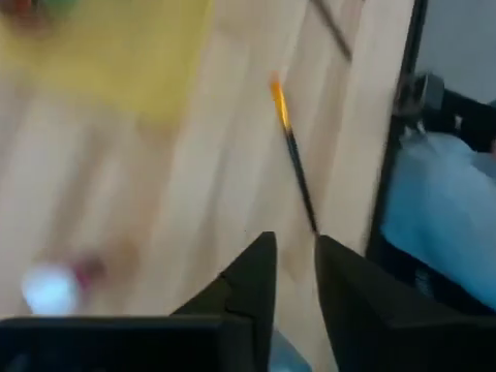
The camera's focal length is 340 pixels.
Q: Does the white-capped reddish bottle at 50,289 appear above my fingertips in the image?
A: No
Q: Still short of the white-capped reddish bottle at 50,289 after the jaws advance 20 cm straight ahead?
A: no
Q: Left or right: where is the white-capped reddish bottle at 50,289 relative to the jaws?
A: Left!
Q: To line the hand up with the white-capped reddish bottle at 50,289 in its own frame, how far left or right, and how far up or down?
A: 14.9 cm to the left, then 7.8 cm down
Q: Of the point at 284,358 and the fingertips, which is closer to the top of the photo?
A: The fingertips
